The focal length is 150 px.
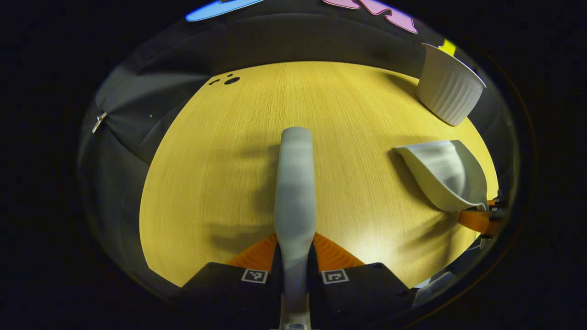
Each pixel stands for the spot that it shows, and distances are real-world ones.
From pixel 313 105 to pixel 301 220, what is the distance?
0.816 feet

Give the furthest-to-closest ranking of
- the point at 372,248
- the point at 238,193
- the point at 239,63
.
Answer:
1. the point at 239,63
2. the point at 238,193
3. the point at 372,248

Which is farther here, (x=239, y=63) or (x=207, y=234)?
(x=239, y=63)

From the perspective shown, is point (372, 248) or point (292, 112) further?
point (292, 112)

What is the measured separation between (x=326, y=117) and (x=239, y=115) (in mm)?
175

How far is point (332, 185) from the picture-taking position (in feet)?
0.605

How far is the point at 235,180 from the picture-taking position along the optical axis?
198 mm

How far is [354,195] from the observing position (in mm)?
174

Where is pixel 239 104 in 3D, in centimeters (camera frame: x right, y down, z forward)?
(-12.4, -16.8, 29.4)

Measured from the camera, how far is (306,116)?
0.252 meters

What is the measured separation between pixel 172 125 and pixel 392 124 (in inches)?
21.77

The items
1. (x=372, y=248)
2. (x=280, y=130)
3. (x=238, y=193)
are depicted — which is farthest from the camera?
(x=280, y=130)

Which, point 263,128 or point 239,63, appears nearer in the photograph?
point 263,128

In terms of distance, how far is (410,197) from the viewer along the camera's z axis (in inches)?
6.32

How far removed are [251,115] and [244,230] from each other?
23.3 cm

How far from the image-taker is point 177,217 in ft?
0.562

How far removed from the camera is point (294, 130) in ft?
0.505

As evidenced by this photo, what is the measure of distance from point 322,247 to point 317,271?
0.110 feet

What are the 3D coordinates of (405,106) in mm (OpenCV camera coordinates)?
(287, -178, 261)

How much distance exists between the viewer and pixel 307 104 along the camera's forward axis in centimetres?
26.9

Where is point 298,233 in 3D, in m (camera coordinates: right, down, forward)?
(0.004, 0.057, 0.102)

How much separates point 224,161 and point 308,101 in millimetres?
213

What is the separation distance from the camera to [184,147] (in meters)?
0.244
